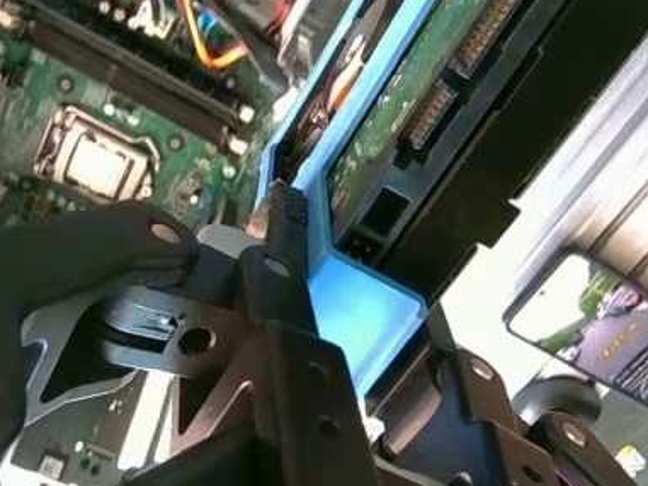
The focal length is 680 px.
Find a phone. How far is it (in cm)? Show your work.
Pixel: (580, 313)
Edges: (587, 376), (639, 288)
Span in the image = √((639 - 587)² + (376 - 288)²) = 102 px
Physical span ≈ 7.9 cm
Depth = focal length · physical span / span in the image = 680 · 7.9 / 102 = 52.7 cm
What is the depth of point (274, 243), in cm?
12.9
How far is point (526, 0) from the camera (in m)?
0.105
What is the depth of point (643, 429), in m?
1.624
